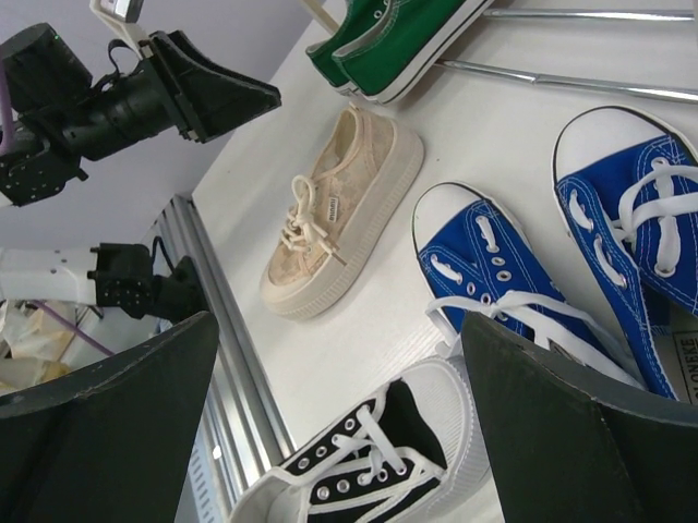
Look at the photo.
- With only the camera's flash lighting them and equally reflective surfaces, which should I tell someone will look brighter, the green sneaker at (x=384, y=62) or the blue sneaker at (x=624, y=168)?
= the blue sneaker
- Would the green sneaker at (x=384, y=62) need a longer hook than the blue sneaker at (x=624, y=168) to pull it in to the camera?
= yes
- If the green sneaker at (x=384, y=62) rolls and bumps the blue sneaker at (x=624, y=168), does the blue sneaker at (x=624, y=168) get pushed right or left as the camera sees it?
= right
- If this shot were displayed unmirrored, unlike a selfie preview, is the blue sneaker at (x=624, y=168) on the left or right of the beige sneaker at (x=366, y=168)?
= right
- If you scatter-plot the objects' pixel coordinates on matplotlib's default y-up axes without inverting them, which of the beige sneaker at (x=366, y=168) or the green sneaker at (x=384, y=62) is plotted higher?
= the beige sneaker
